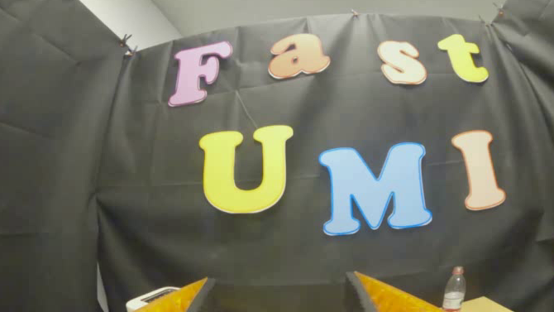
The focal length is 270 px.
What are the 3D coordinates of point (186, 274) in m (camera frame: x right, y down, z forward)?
(-0.342, 0.506, 0.867)

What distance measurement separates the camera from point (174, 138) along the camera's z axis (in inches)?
40.61

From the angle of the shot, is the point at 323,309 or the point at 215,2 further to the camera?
the point at 215,2

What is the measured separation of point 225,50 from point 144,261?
1139mm

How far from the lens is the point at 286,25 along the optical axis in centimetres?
118.4

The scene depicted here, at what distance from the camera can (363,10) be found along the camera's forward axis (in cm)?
227.2

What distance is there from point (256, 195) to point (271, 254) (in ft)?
0.783

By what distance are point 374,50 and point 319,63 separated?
0.256 meters

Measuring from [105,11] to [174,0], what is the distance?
1043 mm

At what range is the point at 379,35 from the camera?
1.036 m

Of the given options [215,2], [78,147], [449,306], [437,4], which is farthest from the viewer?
[215,2]

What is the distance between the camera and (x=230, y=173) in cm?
94.0

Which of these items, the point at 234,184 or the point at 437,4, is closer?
the point at 234,184

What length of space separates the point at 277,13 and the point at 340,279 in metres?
2.857

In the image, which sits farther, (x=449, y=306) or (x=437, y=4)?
(x=437, y=4)

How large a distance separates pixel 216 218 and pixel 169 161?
32.8 centimetres

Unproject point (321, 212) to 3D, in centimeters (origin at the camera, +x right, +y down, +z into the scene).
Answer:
(14.9, 21.4, 86.0)

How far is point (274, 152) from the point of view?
0.934m

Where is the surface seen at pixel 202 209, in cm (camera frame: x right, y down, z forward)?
(-27.1, 22.2, 92.1)

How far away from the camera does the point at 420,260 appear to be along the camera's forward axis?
0.735m

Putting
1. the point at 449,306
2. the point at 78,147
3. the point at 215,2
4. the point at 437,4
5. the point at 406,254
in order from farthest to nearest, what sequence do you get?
the point at 215,2, the point at 437,4, the point at 78,147, the point at 406,254, the point at 449,306

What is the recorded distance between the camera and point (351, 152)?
0.899 metres

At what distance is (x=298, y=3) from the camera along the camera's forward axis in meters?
2.360
